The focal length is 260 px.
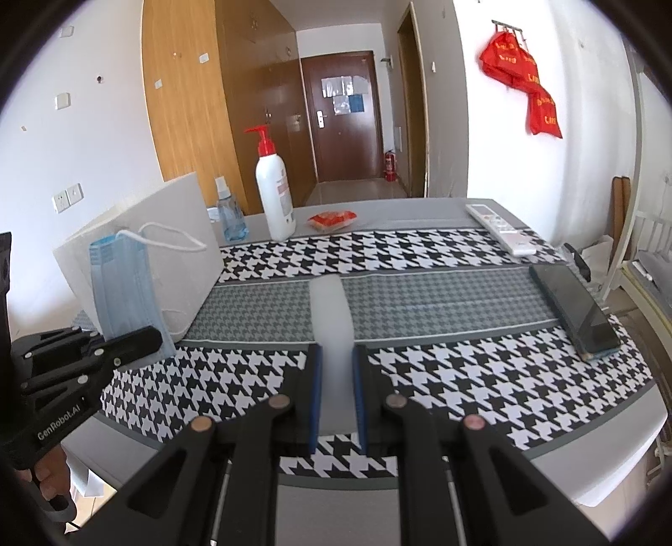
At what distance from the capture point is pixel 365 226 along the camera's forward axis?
0.439 m

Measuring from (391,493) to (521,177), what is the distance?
62.21 inches

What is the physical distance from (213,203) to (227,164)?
0.922 feet

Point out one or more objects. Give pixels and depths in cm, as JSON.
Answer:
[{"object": "red packet", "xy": [332, 219], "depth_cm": 42.3}, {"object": "houndstooth cloth", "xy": [441, 361], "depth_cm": 20.2}, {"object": "small spray bottle", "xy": [229, 216], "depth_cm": 44.1}, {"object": "remote", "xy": [500, 229], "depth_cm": 34.5}, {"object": "white pump bottle", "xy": [275, 198], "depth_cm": 38.8}, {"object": "white foam strip", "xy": [332, 319], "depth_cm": 13.8}]

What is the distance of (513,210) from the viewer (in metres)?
1.214

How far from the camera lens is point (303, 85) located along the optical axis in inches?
111.13

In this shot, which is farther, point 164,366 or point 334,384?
point 164,366

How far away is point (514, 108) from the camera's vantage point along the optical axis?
0.859 m

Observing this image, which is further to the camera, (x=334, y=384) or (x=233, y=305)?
(x=233, y=305)

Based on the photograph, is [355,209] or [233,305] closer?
[233,305]

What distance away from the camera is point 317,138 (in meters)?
3.329

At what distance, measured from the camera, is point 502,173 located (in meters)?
1.097

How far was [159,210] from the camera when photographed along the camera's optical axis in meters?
0.220

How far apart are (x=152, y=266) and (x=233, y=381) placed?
0.142m

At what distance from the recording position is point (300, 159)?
2.761m

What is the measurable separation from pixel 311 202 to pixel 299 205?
0.336 meters

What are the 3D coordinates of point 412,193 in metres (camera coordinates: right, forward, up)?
(0.855, 2.690, 1.037)

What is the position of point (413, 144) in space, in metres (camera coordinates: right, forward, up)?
(0.811, 2.347, 1.493)
